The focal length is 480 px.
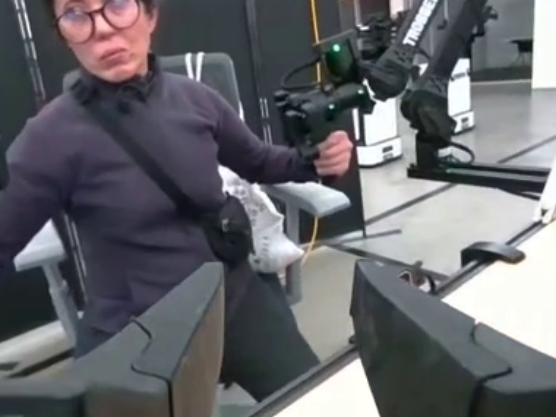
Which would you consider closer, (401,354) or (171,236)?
(401,354)

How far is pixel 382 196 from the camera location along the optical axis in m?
3.199

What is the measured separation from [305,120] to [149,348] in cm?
68.6

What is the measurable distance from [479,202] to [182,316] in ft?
9.993

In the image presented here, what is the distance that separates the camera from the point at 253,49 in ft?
7.495

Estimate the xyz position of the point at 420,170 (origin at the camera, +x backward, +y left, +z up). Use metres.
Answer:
(-0.833, -0.244, 0.066)

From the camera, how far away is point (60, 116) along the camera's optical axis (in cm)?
68.0

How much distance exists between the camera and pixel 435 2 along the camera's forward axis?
30.01 inches

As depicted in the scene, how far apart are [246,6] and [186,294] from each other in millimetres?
2356

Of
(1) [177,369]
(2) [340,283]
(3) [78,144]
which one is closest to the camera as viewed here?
(1) [177,369]

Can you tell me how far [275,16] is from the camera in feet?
7.555

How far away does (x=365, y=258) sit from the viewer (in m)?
2.342

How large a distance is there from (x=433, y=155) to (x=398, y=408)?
0.772 metres

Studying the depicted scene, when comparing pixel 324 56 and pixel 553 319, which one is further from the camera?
pixel 324 56

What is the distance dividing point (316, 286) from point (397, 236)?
2.105ft

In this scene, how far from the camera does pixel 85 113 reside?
2.250ft

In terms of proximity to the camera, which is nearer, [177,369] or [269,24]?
[177,369]

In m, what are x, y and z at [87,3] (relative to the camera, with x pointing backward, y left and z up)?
(-0.633, 0.268, 0.287)

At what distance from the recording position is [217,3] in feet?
7.076

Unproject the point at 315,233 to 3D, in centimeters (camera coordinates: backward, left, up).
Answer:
(-249.6, -18.9, -12.9)

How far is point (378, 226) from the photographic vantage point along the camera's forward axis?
2.716m

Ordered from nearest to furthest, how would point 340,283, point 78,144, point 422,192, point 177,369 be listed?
point 177,369, point 78,144, point 340,283, point 422,192

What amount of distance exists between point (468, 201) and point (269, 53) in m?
1.507
